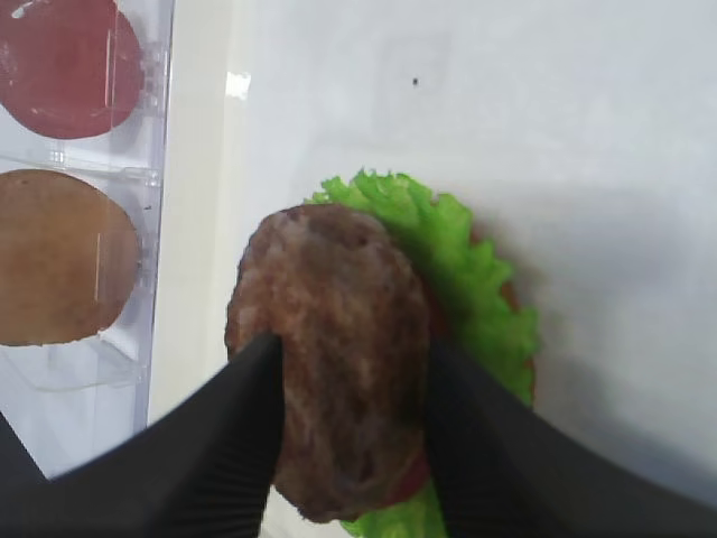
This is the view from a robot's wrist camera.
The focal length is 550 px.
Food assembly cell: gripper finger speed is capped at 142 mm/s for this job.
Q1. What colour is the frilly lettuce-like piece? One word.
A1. Green

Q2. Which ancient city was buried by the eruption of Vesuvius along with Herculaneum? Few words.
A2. Pompeii, in Roman Italy

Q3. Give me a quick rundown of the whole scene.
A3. A rough brown patty sits by two dark, blurry gripper fingers, over green frilly lettuce and something red. On the left is a clear plastic container with a red round item and a brown round item. The surface around them is mostly white or pale grey.

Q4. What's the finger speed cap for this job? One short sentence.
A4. The finger speed cap is 142 mm/s.

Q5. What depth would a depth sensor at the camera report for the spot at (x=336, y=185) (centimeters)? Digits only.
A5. 17

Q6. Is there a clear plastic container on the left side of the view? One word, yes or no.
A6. Yes

